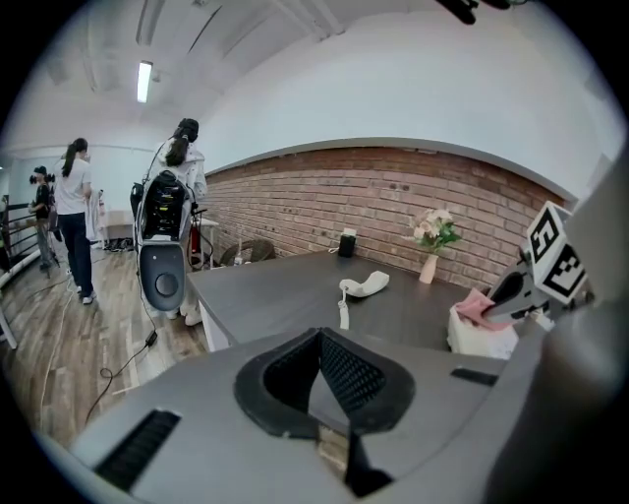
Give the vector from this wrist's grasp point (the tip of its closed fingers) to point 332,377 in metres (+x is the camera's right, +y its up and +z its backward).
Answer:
(0.002, -0.028, 0.030)

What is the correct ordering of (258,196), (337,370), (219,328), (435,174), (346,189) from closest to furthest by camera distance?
(337,370) < (219,328) < (435,174) < (346,189) < (258,196)

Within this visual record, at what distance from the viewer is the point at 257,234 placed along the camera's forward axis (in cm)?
140.1

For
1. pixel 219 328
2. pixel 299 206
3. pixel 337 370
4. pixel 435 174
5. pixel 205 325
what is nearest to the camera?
pixel 337 370

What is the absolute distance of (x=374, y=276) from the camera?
0.44 m

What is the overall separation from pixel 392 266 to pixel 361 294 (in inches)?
22.10

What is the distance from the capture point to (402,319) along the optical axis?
0.29 meters

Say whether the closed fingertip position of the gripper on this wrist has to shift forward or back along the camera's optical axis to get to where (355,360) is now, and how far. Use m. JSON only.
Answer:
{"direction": "back", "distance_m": 0.044}

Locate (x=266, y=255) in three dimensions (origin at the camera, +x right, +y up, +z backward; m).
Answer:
(-0.375, -0.015, -1.066)

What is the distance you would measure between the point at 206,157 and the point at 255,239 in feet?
6.28

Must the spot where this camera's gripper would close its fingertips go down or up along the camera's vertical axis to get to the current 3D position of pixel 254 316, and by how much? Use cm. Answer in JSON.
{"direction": "down", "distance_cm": 5.5}

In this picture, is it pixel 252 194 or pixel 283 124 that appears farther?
pixel 252 194

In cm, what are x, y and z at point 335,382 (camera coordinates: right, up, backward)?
(1.2, -8.2, -7.6)

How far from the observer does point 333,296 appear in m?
0.35

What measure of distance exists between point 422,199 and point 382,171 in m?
0.28

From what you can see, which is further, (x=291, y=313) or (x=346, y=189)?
(x=346, y=189)

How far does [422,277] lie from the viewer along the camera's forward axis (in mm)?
593

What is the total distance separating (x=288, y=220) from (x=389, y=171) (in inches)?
31.77

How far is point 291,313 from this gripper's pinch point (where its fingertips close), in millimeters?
171

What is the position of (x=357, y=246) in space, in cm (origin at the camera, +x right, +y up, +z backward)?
(24.8, 4.3, -89.6)

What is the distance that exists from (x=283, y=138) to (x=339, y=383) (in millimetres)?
1335

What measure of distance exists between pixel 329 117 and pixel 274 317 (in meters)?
1.11

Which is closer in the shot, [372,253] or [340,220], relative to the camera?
[372,253]

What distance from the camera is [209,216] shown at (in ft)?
6.76

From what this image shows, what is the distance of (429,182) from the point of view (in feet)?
2.09

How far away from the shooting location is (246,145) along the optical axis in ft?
3.98

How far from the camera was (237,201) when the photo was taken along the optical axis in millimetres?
1568
